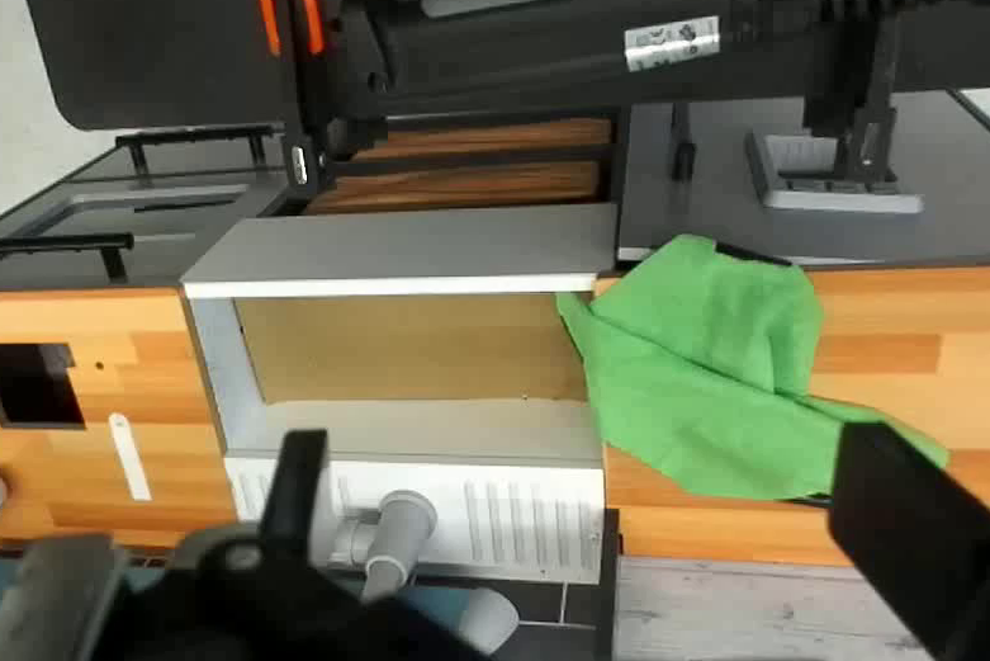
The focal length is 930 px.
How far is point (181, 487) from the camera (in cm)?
85.8
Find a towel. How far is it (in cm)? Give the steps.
Pixel: (707, 383)
Edges: (703, 237), (791, 497)
Span in the image = √((791 − 703)² + (497 − 237)²) = 274 px
Real span ≈ 20.2 cm
Depth = focal length × real span / span in the image = 930 × 20.2 / 274 = 68.6 cm
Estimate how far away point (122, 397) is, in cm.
82.3
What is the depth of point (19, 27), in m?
1.32
